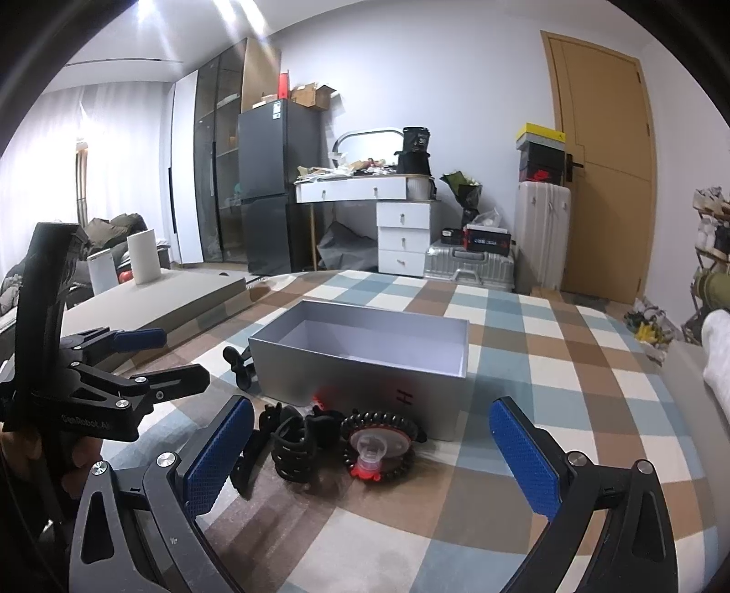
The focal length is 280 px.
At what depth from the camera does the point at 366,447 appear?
172 mm

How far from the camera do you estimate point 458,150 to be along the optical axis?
1.669 metres

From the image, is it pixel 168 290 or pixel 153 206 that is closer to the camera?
pixel 168 290

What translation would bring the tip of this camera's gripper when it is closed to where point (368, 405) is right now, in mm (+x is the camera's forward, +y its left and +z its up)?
(83, 5, -33)

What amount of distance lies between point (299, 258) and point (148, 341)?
2007 millimetres

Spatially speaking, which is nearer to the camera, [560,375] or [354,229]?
[560,375]

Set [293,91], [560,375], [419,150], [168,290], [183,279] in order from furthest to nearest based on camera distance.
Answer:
[293,91] → [419,150] → [183,279] → [168,290] → [560,375]

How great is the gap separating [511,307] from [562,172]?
1.404 metres

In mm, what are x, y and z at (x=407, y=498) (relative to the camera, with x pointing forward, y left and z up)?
(158, -23, -121)

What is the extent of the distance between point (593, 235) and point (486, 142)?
1028mm

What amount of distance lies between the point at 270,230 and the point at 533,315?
2.020 meters

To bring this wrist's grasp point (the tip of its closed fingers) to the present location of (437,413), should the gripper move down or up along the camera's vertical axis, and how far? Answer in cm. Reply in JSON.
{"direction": "down", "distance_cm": 3.4}

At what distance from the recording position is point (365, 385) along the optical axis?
20.6 cm

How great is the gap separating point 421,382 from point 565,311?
0.413 m

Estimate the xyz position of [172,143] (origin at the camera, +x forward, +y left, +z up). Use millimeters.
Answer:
(2039, 2199, 1903)

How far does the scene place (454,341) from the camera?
0.268 metres

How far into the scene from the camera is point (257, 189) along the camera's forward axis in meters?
1.888

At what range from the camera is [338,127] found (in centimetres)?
194.2

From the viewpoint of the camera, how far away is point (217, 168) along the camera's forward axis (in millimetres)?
2057

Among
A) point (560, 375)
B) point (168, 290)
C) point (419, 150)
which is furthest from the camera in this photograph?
point (419, 150)

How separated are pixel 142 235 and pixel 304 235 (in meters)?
1.674

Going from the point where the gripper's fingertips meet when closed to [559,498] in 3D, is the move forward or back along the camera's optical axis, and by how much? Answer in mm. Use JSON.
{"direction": "back", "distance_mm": 78}

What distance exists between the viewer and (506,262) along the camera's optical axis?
1257 mm

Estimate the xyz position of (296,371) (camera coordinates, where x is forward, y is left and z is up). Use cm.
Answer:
(22.6, 6.5, -4.6)

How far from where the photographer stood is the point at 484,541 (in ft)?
0.398

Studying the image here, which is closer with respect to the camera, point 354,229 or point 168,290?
point 168,290

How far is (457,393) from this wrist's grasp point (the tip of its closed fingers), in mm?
81
